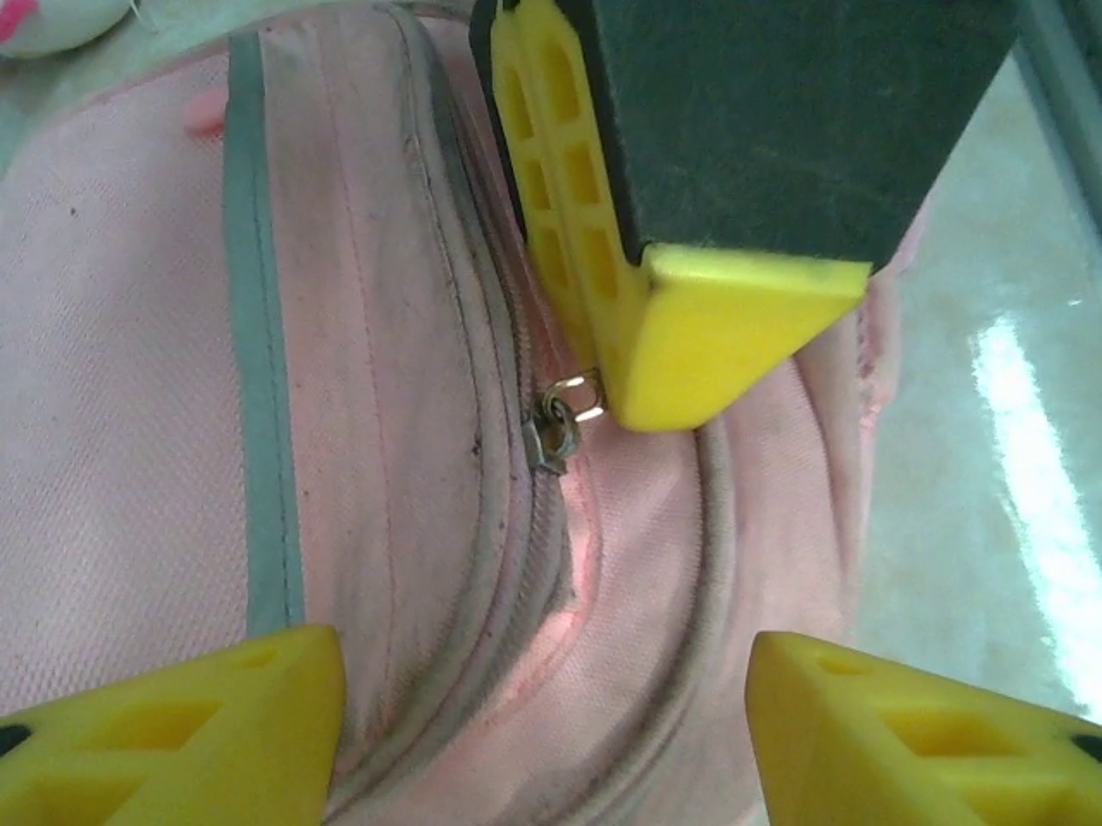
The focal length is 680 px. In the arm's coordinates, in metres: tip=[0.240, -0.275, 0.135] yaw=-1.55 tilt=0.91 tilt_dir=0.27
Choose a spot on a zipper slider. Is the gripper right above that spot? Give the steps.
Zipper slider: at (555, 425)
Spot straight below the gripper: (598, 679)
Error right in the image ≈ 0.001 m
Error up in the image ≈ 0.038 m
Image right, in the arm's axes = (cos(yaw), sin(yaw)) = (cos(-1.55), sin(-1.55)) = (0.021, -1.000)
Image up, in the arm's axes = (-sin(yaw), cos(yaw)) = (1.000, 0.021)
Move = error right × image right + error up × image up = 0.001 × (0.021, -1.000) + 0.038 × (1.000, 0.021) = (0.038, 0.000) m
Target = tip + move = (0.240, -0.275) + (0.038, 0.000) = (0.278, -0.275) m
Distance to move = √(0.038² + 0.000²) = 0.038 m
Lined up (within 0.02 m)? 0.038 ≥ 0.02, so no
